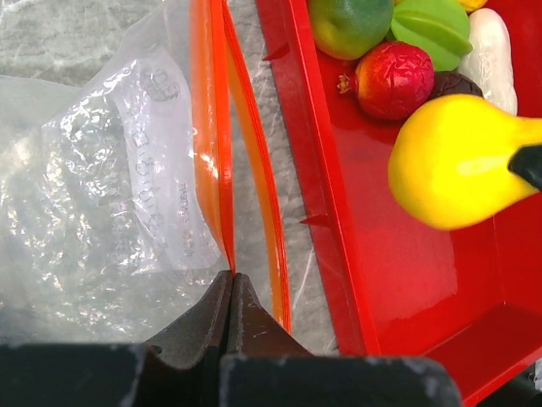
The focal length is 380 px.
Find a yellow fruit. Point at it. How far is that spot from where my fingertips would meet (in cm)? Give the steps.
Where the fingertips would meet: pixel (235, 281), depth ≈ 14.9 cm
Yellow fruit: pixel (451, 179), depth ≈ 19.5 cm
Forward = object depth − fingertip depth = 19.5 − 14.9 = 4.6 cm
Right of the fingertips ≈ 11.0 cm
Down from the fingertips ≈ -4.7 cm
Straight-line distance = √(forward² + right² + down²) = √(4.6² + 11.0² + (-4.7)²) = 12.8 cm
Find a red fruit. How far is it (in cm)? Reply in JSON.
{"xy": [393, 80], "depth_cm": 31.5}
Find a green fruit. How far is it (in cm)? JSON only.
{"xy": [432, 24], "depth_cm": 33.0}
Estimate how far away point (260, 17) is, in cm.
32.3
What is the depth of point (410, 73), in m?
0.314
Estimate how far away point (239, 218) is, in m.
0.338
